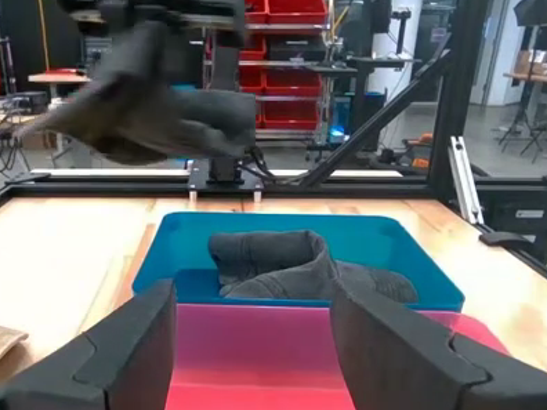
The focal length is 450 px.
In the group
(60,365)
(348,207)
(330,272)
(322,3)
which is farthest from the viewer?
(322,3)

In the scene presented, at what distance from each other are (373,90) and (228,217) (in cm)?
340.3

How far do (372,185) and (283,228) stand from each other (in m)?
0.42

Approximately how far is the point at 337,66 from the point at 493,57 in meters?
1.75

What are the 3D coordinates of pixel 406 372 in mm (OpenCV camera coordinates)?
(21, 27, 75)

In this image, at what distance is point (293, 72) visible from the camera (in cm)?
383.6

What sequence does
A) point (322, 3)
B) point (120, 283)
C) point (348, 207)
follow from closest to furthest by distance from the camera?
1. point (120, 283)
2. point (348, 207)
3. point (322, 3)

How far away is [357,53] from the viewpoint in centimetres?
377.5

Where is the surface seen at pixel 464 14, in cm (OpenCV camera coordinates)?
(28.8, -29.1, 73.6)

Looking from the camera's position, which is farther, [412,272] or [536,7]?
[536,7]

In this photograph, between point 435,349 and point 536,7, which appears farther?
point 536,7

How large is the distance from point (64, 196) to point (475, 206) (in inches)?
27.86

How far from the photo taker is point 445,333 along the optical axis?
78mm

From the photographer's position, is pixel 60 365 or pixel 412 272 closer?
pixel 60 365

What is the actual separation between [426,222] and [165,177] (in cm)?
47.5

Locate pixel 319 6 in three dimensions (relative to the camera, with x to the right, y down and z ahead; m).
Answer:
(0.378, -1.695, 3.959)

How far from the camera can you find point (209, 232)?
0.51 meters

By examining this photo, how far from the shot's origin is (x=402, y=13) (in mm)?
3621

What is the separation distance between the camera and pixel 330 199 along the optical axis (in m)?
0.86

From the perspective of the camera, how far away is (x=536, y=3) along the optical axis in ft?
13.23

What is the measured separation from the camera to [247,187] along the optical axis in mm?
828

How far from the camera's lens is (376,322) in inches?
3.30

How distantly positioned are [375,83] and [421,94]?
3025mm
